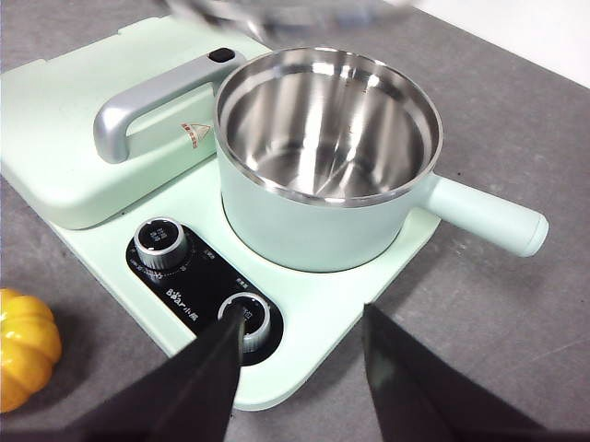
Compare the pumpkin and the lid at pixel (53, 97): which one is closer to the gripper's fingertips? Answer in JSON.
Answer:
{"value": "pumpkin"}
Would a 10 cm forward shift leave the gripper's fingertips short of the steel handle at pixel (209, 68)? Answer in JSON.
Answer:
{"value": true}
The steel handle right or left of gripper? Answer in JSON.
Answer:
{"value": "left"}
